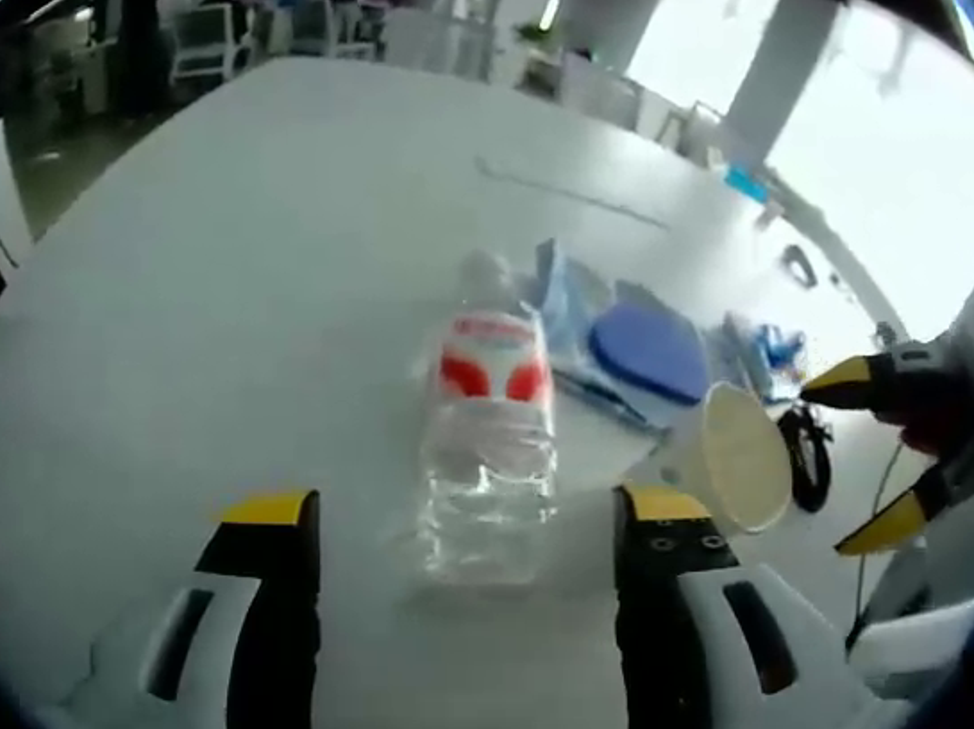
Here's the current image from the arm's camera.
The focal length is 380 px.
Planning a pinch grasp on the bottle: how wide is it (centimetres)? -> 5 cm.
